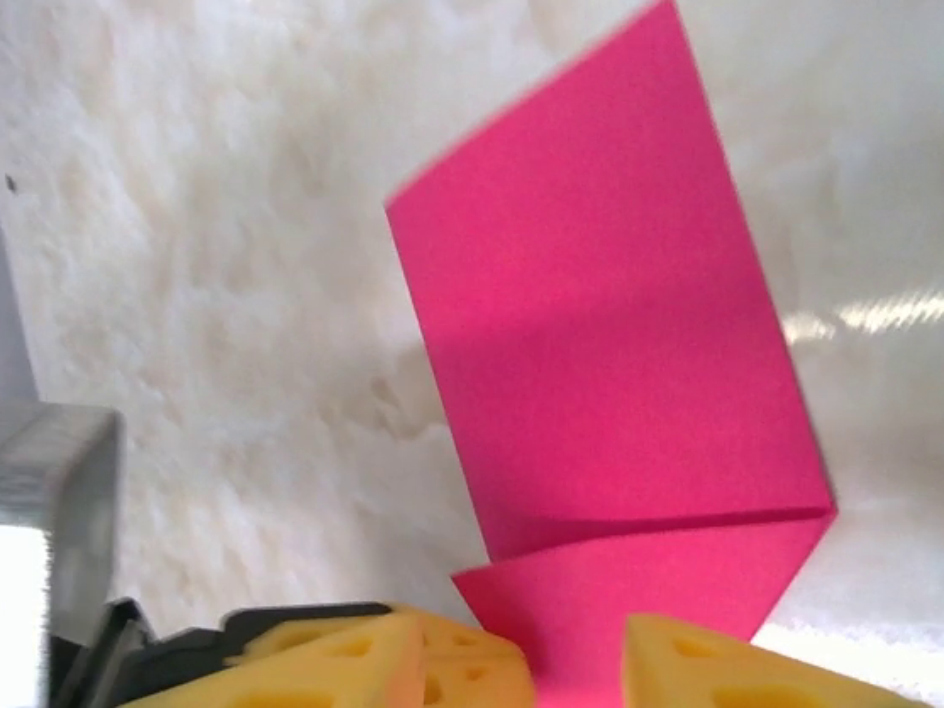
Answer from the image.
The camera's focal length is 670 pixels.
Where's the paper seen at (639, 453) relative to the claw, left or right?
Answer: right
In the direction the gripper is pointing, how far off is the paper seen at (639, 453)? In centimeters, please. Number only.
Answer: 5.7
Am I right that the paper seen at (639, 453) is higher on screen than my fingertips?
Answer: yes
